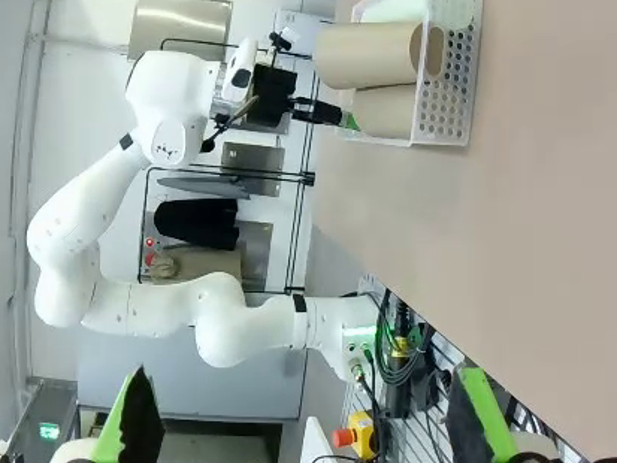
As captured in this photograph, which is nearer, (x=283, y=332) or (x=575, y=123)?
(x=575, y=123)

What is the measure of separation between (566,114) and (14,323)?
14.261 ft

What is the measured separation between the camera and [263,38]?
411.1 centimetres

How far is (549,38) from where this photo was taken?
43.3cm

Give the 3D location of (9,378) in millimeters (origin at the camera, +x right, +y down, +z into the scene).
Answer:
(-2416, 1210, 3817)

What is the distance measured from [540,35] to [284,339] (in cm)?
78.6

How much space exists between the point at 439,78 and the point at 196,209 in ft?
12.582

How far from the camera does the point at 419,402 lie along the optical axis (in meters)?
0.908

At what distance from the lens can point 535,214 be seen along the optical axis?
450mm

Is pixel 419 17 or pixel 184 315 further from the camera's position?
pixel 184 315

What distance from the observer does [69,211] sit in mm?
845

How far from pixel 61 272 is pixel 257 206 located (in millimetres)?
3547

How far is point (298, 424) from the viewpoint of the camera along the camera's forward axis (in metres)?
4.558

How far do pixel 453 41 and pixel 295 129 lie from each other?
3913mm

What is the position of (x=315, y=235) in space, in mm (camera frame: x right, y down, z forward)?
(61, 31, 4394)

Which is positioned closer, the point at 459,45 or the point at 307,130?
the point at 459,45

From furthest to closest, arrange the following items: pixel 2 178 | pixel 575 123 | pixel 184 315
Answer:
1. pixel 2 178
2. pixel 184 315
3. pixel 575 123

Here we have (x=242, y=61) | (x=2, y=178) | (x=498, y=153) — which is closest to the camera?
(x=498, y=153)

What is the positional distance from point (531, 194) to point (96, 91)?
158.76 inches

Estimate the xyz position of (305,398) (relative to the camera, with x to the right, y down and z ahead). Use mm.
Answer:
(-21, 1403, 4409)

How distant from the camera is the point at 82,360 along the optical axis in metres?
3.983

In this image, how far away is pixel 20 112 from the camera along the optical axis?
11.514ft

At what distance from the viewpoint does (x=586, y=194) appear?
384mm
